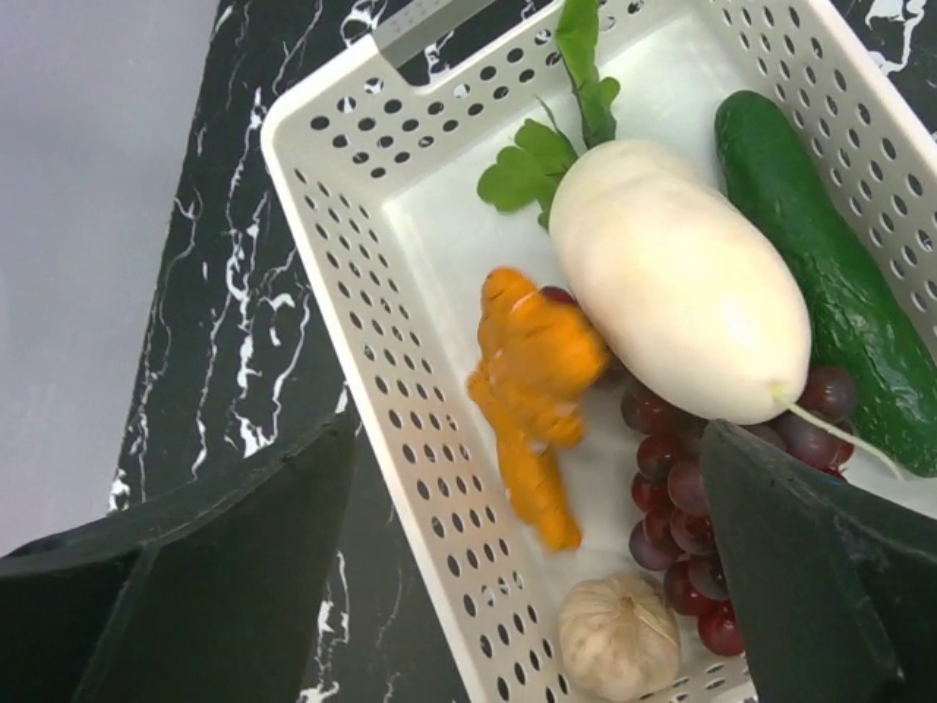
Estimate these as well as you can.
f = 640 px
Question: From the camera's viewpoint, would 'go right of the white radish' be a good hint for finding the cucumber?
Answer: yes

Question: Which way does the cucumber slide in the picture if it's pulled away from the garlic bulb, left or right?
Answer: right

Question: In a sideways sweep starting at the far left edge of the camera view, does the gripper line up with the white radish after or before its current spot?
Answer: after

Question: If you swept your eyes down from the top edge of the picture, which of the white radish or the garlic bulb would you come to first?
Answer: the white radish

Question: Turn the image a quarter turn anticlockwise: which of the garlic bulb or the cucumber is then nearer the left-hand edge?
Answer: the cucumber

